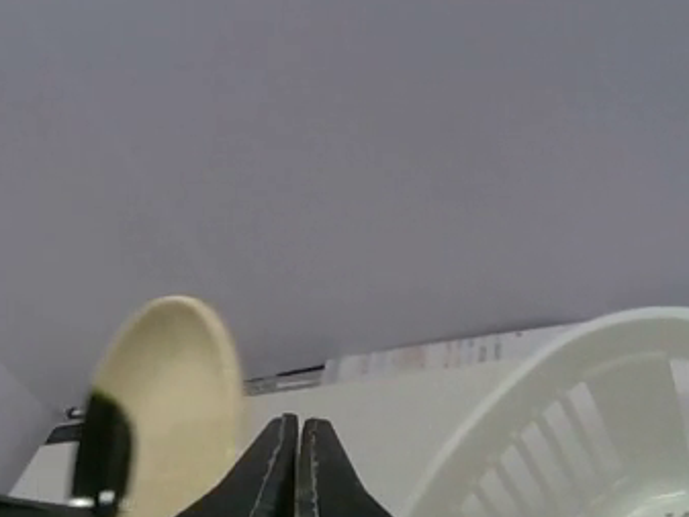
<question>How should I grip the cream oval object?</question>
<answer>Gently, by its rim.</answer>
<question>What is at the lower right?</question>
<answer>It is a white plastic basket with slotted sides.</answer>
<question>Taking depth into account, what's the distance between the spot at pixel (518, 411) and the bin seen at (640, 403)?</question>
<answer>about 90mm</answer>
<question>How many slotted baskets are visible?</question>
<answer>There is one slotted basket.</answer>
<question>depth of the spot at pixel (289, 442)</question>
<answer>about 127mm</answer>
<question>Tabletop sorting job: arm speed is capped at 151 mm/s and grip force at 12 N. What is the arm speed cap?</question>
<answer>151 mm/s</answer>
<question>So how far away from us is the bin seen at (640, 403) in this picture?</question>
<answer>about 539mm</answer>
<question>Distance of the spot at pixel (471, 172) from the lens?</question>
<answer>about 721mm</answer>
